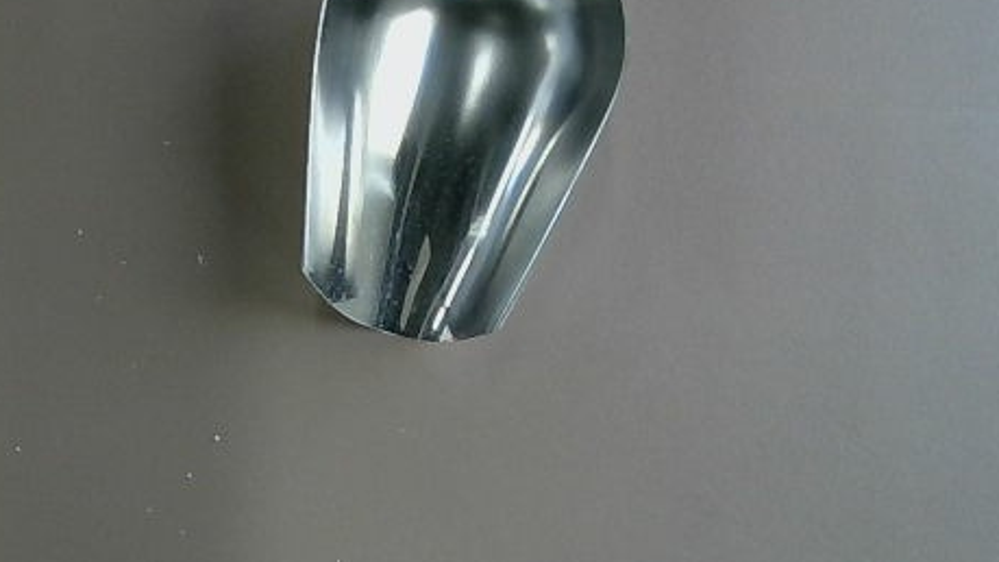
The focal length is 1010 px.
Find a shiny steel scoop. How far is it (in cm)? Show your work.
Location: (473, 22)
Edges: (316, 51), (617, 76)
Size in the image = √((617 - 316)² + (76 - 51)²) = 302 px
Actual size ≈ 9.4 cm
Distance = focal length · actual size / size in the image = 1010 · 9.4 / 302 = 31.4 cm
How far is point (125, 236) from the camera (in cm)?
35.2
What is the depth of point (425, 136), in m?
0.33
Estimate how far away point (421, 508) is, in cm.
35.1
